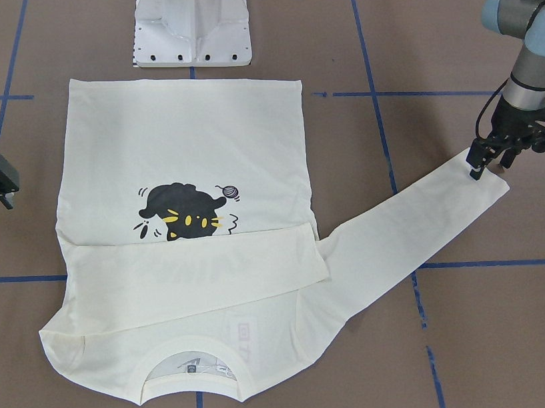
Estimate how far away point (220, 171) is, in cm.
92.1
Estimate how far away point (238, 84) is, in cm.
101.0
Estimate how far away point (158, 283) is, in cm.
81.9
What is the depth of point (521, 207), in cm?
92.4
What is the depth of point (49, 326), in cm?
76.4
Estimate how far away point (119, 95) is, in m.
0.990
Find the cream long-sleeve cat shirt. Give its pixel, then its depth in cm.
(193, 252), 84.1 cm
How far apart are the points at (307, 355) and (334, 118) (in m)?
0.506
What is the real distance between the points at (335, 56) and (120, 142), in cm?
53.4
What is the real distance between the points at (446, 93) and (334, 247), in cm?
47.6
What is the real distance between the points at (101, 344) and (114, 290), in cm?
9.2
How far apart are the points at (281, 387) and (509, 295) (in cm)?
45.9
